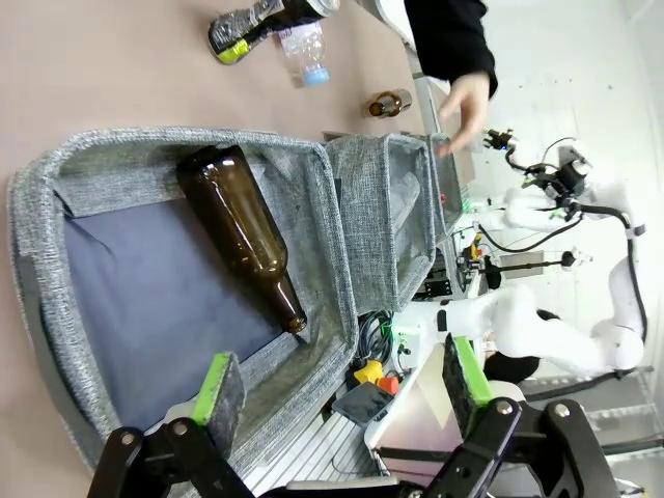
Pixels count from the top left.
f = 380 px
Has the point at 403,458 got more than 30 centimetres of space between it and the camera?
Yes.
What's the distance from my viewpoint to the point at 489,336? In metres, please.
0.953 metres.
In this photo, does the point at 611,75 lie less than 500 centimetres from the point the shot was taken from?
Yes.
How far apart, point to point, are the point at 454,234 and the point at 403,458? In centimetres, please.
149.4 centimetres.
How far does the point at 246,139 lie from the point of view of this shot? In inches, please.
9.5 inches.
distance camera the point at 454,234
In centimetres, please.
195.6 centimetres.
